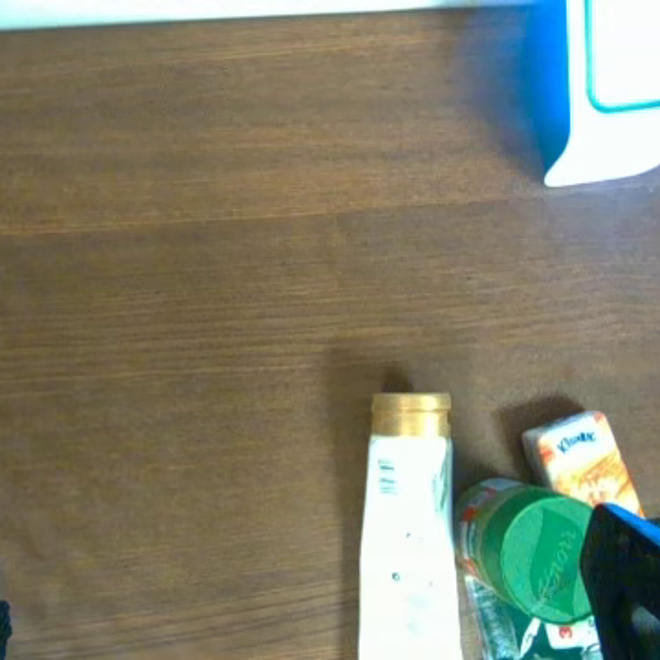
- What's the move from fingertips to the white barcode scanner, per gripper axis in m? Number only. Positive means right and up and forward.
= (0.199, 0.055, 0.324)
